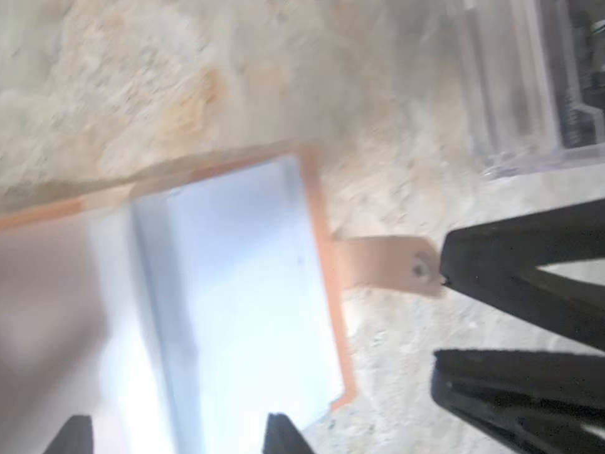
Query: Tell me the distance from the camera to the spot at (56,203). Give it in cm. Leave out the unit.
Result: 11.2
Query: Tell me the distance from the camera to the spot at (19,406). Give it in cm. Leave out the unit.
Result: 10.8
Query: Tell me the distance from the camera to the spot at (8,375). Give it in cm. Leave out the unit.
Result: 10.6
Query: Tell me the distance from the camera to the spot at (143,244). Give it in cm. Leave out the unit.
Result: 13.2
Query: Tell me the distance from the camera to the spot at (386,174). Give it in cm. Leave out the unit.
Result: 21.6
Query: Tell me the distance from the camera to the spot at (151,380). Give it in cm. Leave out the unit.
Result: 13.7
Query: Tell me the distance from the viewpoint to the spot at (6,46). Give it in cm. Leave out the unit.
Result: 10.0
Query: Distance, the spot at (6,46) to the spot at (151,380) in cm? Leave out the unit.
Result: 10.9
